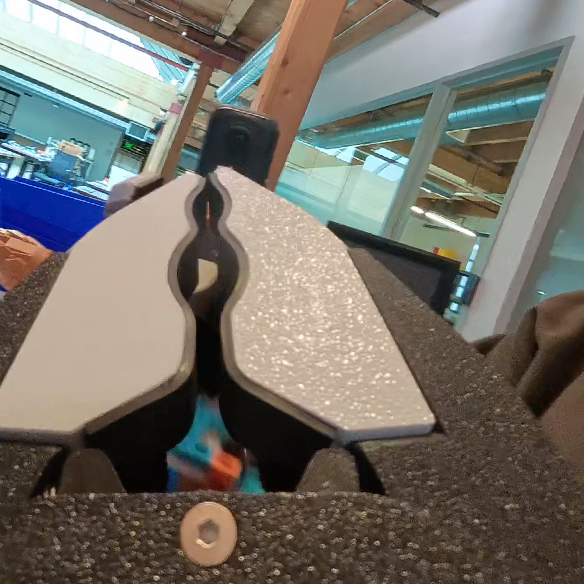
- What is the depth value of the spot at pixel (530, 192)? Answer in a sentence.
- The distance between the lens and the spot at pixel (530, 192) is 2.33 m.
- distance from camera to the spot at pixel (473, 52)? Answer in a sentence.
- The spot at pixel (473, 52) appears at a camera distance of 2.96 m.
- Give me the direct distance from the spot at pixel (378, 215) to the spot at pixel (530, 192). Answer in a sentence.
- The Euclidean distance from the spot at pixel (378, 215) to the spot at pixel (530, 192) measures 1.42 m.
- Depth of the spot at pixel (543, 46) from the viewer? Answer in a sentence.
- The spot at pixel (543, 46) sits 2.46 m from the camera.
